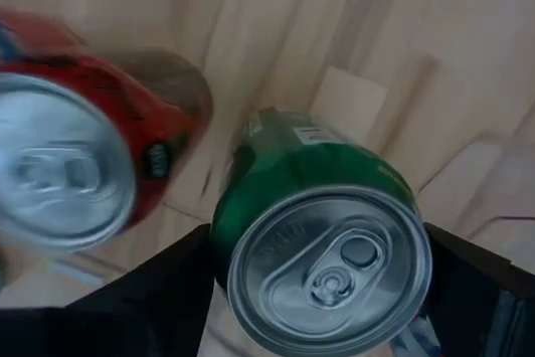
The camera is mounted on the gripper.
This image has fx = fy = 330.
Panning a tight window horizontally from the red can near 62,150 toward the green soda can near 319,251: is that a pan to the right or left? right
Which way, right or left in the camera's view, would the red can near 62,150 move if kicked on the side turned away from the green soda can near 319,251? right
